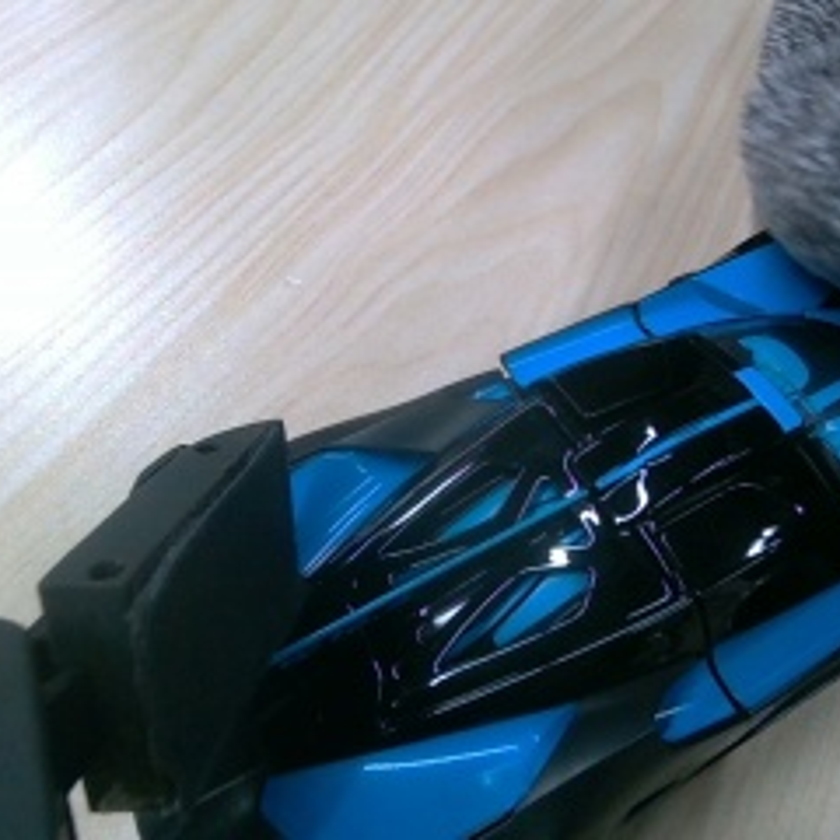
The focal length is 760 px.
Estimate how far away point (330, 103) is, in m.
0.204
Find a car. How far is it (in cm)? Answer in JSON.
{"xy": [582, 523], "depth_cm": 9.6}
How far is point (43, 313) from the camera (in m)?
0.163
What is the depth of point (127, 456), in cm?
14.3
